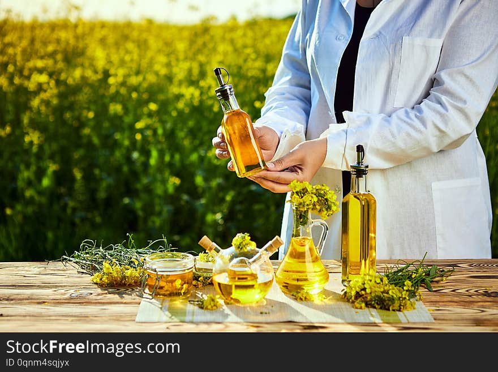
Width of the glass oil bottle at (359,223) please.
0.07 m

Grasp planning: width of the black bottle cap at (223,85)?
0.04 m

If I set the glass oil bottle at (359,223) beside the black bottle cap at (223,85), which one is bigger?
the glass oil bottle

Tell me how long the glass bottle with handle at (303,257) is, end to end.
0.17 m

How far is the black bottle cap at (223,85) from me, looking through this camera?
1.91 m

